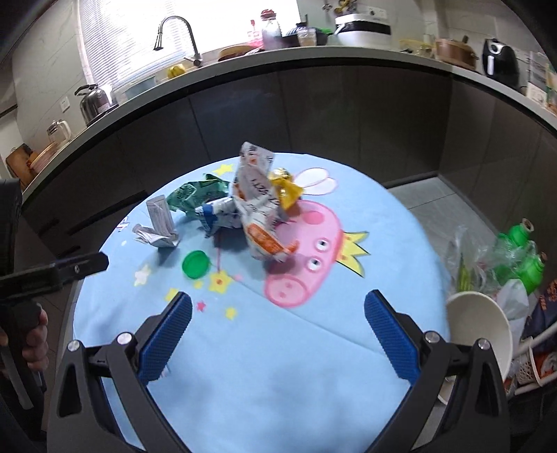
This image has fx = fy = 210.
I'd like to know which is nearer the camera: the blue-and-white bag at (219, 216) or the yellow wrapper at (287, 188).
blue-and-white bag
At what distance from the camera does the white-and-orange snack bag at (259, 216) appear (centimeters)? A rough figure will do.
22
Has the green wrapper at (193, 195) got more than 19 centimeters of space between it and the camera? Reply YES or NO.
YES
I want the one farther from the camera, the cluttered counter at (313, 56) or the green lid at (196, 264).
cluttered counter
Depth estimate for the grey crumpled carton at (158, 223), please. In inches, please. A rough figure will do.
11
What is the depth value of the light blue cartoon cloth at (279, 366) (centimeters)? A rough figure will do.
16
